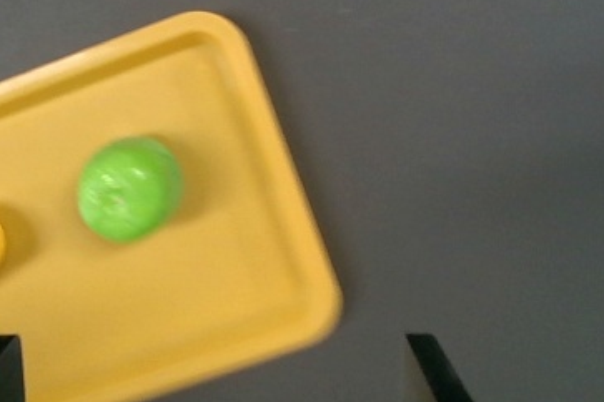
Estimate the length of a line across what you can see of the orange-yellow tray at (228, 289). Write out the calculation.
True span ≈ 26.2 cm
Edge pixels: (24, 74), (145, 398)
Span in the image = √((145 − 24)² + (398 − 74)²) = 346 px
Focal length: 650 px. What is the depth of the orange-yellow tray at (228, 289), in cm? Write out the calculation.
Distance from the camera = focal length × true span / span in the image = 650 × 26.2 / 346 = 49.2 cm
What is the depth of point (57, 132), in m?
0.487
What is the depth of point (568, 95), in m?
0.481
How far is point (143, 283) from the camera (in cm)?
50.2
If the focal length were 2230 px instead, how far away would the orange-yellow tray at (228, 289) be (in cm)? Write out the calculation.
Distance from the camera = focal length × true span / span in the image = 2230 × 26.2 / 346 = 168.9 cm
